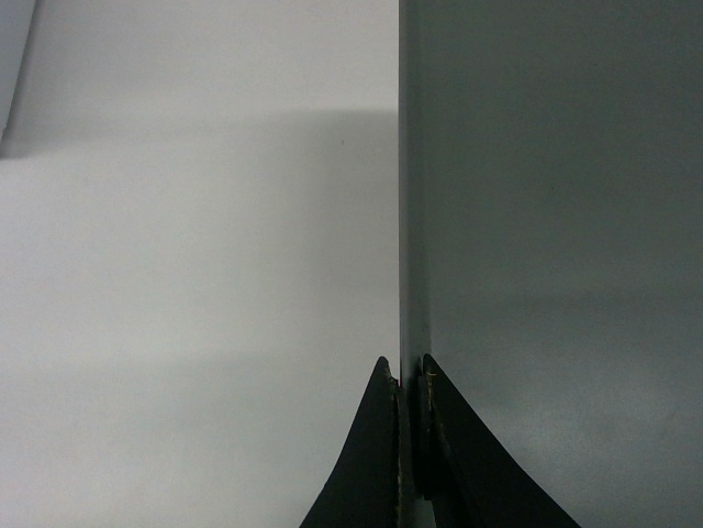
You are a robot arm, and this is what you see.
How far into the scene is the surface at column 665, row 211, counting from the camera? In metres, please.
about 0.125 m

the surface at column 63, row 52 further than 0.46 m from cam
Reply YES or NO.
NO

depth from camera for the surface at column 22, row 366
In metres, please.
about 0.226 m

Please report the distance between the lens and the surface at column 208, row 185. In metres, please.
about 0.272 m

